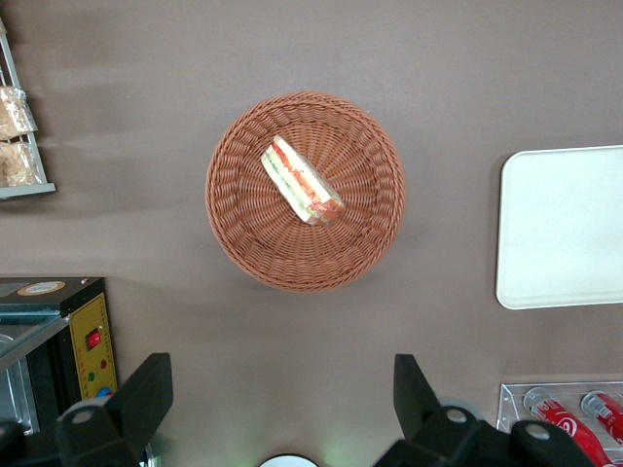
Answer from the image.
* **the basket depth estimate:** 617 mm
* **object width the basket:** 292 mm
